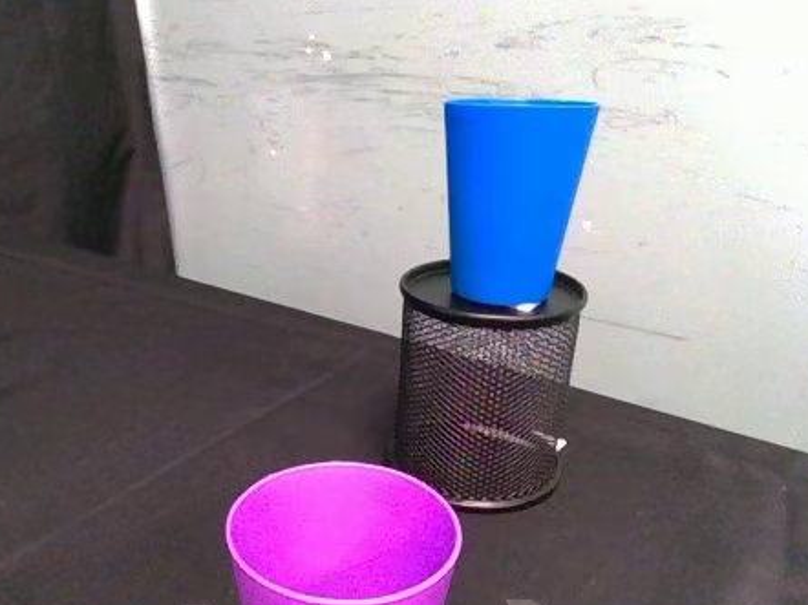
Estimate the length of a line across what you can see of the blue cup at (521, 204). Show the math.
Physical size ≈ 5.1 cm
Edge pixels: (446, 202), (572, 206)
Size in the image = √((572 − 446)² + (206 − 202)²) = 126 px
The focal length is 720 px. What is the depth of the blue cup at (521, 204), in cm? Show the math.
Distance from the camera = focal length × physical size / size in the image = 720 × 5.1 / 126 = 29.1 cm
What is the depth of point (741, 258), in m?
0.61
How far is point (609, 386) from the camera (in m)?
0.73
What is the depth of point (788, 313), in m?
0.60
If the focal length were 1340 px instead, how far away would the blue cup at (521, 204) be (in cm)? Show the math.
Distance from the camera = focal length × physical size / size in the image = 1340 × 5.1 / 126 = 54.2 cm
